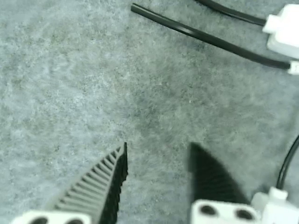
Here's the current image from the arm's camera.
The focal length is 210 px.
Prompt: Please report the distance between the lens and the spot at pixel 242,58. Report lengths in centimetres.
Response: 15.8 centimetres

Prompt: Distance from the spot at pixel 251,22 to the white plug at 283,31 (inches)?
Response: 0.8 inches

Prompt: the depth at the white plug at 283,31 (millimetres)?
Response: 143 millimetres

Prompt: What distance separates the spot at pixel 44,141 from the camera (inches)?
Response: 5.9 inches

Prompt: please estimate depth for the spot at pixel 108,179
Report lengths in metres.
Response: 0.094 metres

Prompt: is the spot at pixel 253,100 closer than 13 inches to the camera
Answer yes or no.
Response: yes

